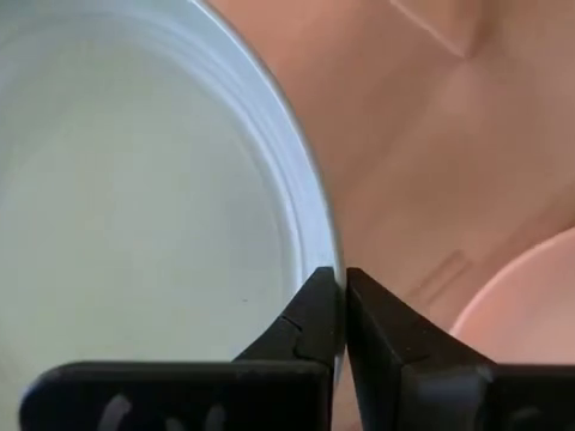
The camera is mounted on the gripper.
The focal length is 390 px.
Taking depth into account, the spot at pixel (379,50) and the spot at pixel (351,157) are five centimetres apart.
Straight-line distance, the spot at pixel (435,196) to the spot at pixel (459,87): five centimetres.
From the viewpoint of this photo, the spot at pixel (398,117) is eighteen centimetres away.
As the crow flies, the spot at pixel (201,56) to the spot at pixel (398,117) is ten centimetres.
